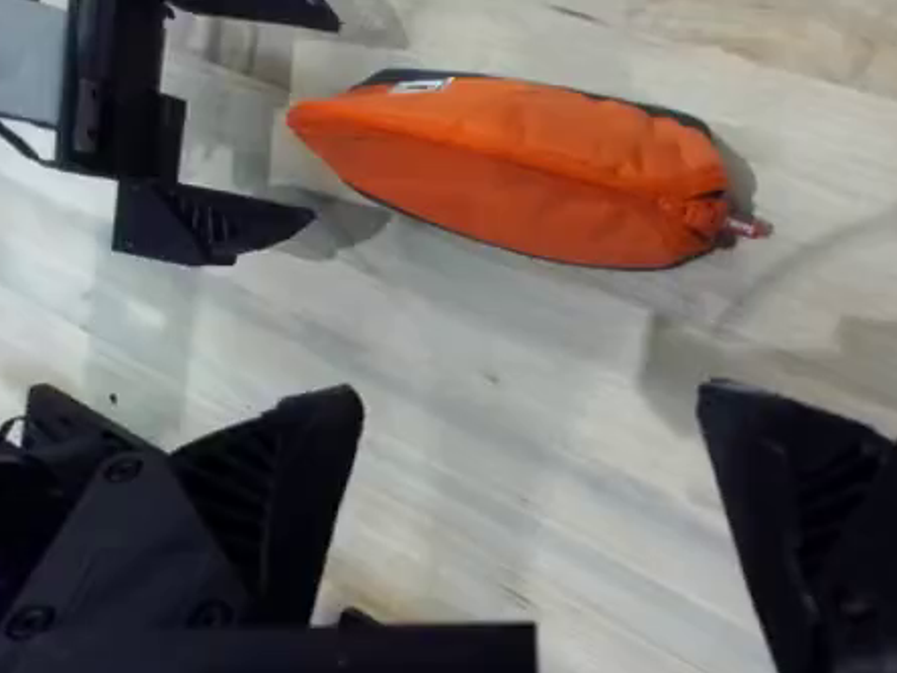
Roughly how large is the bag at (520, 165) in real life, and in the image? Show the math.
True span ≈ 22.0 cm
Edge pixels: (287, 119), (730, 208)
Span in pixels = √((730 − 287)² + (208 − 119)²) = 452 px
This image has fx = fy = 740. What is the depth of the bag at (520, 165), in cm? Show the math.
Distance from the camera = focal length × true span / span in pixels = 740 × 22.0 / 452 = 36.0 cm
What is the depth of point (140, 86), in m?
0.387
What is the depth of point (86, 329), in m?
0.583
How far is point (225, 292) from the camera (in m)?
0.523
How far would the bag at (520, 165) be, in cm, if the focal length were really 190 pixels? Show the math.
Distance from the camera = focal length × true span / span in pixels = 190 × 22.0 / 452 = 9.2 cm
